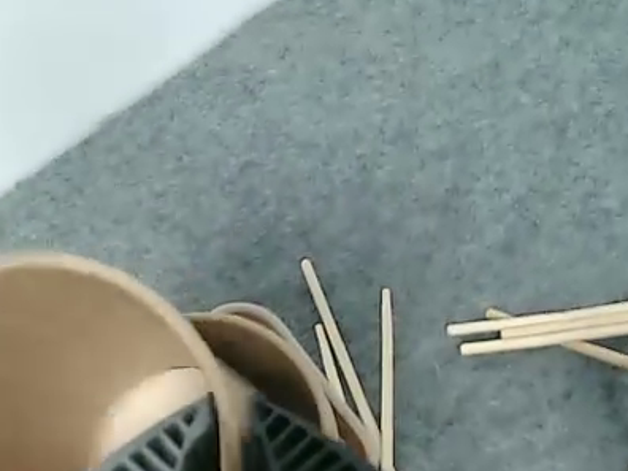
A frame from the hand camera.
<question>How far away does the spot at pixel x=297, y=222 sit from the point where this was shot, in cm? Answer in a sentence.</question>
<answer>The spot at pixel x=297, y=222 is at a depth of 41.2 cm.</answer>
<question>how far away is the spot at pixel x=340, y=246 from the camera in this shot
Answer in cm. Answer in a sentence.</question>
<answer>The spot at pixel x=340, y=246 has a depth from the camera of 40.2 cm.</answer>
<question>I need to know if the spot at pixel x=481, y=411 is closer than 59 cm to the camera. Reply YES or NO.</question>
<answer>YES</answer>
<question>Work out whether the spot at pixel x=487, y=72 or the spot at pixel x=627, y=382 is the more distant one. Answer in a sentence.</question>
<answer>Checking the spot at pixel x=487, y=72 against the spot at pixel x=627, y=382, the farther from the camera turns out to be the spot at pixel x=487, y=72.</answer>
